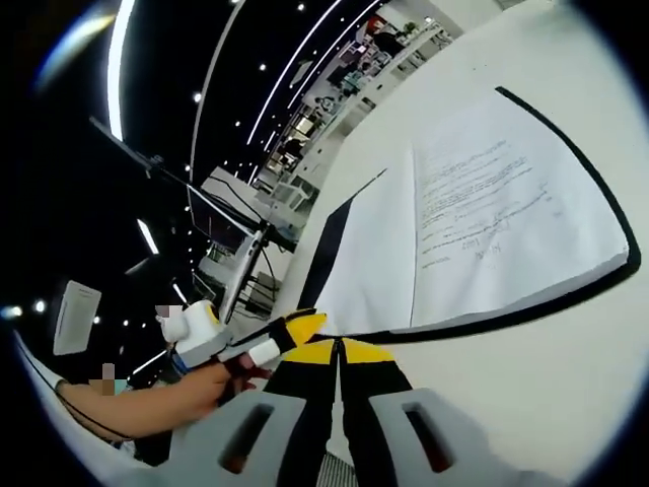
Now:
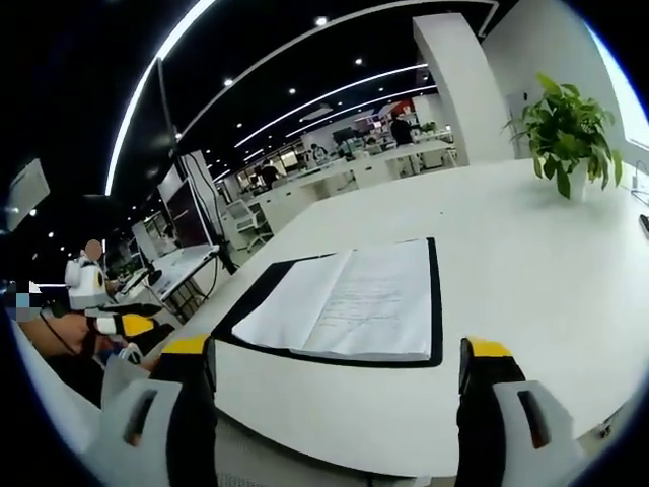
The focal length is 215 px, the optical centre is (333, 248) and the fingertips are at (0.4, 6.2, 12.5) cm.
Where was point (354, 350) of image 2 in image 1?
[505, 293]
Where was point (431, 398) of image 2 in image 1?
out of view
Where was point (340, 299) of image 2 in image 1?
[434, 213]
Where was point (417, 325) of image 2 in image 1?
[585, 196]
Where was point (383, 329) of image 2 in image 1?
[537, 225]
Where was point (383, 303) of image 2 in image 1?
[507, 186]
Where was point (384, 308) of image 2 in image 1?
[514, 193]
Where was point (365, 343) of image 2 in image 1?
[520, 267]
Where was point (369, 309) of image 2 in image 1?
[491, 206]
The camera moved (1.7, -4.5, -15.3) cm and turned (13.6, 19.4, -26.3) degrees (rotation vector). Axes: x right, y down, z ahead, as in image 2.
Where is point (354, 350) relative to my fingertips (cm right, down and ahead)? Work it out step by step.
In image 1: (505, 293)
Lens distortion: too large to triangulate
Depth ≈ 26.3 cm
Right of the camera ≈ 2.8 cm
Down from the camera ≈ 13.6 cm
Offset = (right, down, depth) − fingertips = (2.8, 13.6, 26.3) − (0.4, 6.2, 12.5) = (2.4, 7.4, 13.8) cm
Between the fingers? no
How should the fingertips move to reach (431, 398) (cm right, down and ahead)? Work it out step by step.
In image 1: out of view, so can't triangulate
Depth ≈ 17.3 cm
Right of the camera ≈ 10.6 cm
Down from the camera ≈ 16.3 cm
Offset = (right, down, depth) − fingertips = (10.6, 16.3, 17.3) − (0.4, 6.2, 12.5) = (10.2, 10.1, 4.8) cm
Between the fingers? no
